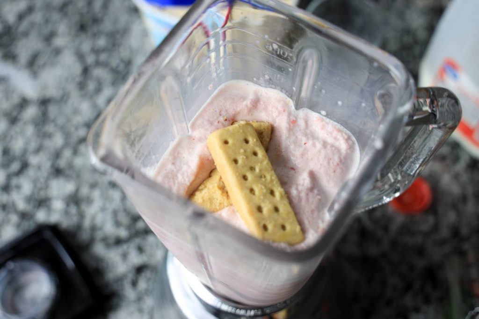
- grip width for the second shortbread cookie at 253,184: 3 cm
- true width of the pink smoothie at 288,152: 10 cm
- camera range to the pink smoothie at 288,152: 47 cm
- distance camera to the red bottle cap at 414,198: 69 cm
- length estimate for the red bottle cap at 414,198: 3 cm
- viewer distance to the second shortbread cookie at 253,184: 44 cm
